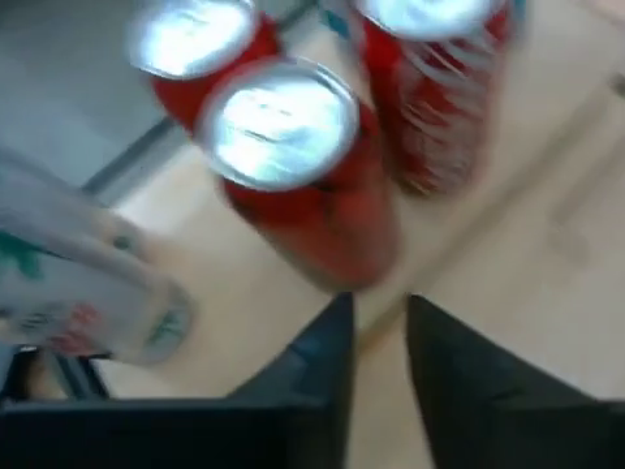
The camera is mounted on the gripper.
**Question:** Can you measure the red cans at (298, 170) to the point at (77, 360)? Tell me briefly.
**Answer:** 25.8cm or so.

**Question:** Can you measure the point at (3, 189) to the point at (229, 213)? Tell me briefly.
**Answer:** 12.6cm or so.

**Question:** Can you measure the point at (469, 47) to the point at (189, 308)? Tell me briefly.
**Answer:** 21.2cm or so.

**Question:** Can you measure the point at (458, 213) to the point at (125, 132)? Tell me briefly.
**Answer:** 166.1cm or so.

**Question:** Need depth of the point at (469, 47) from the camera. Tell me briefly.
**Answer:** Roughly 15.0cm.

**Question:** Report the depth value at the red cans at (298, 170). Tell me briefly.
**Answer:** 14.0cm or so.

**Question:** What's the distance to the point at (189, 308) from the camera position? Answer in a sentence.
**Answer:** It's about 26.9cm away.

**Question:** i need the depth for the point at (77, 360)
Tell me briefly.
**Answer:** Roughly 30.8cm.

